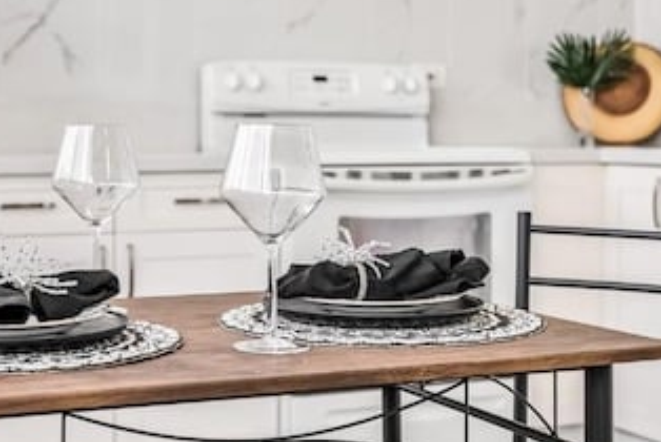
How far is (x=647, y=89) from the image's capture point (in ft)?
13.8

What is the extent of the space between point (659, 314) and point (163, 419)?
141 cm

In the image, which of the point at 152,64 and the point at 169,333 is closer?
the point at 169,333

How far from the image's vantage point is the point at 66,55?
3.59 meters

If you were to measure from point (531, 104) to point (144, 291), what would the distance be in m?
1.67

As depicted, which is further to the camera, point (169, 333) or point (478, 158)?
point (478, 158)

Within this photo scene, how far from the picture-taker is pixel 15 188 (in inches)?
119

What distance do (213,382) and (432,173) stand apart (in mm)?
2279

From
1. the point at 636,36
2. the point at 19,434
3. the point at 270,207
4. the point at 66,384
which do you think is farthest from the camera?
the point at 636,36

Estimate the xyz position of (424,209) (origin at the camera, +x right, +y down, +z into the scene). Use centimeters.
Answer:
(25, -3, 342)

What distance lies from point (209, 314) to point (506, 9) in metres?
2.82

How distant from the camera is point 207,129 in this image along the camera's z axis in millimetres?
3708

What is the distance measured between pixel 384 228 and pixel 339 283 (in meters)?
1.91

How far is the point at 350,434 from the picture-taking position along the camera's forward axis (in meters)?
3.22

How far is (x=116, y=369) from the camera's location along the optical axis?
3.98 ft

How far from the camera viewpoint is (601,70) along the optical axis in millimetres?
4067

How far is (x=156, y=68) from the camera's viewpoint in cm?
371

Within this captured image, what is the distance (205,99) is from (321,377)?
2589 mm

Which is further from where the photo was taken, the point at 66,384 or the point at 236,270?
the point at 236,270

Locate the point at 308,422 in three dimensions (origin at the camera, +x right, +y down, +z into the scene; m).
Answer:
(-0.06, 0.52, 3.33)

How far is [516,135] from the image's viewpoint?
14.0ft

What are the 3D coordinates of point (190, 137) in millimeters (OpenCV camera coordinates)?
(-418, -249, 3766)

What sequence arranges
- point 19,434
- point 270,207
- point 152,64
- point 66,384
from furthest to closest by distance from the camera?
point 152,64
point 19,434
point 270,207
point 66,384
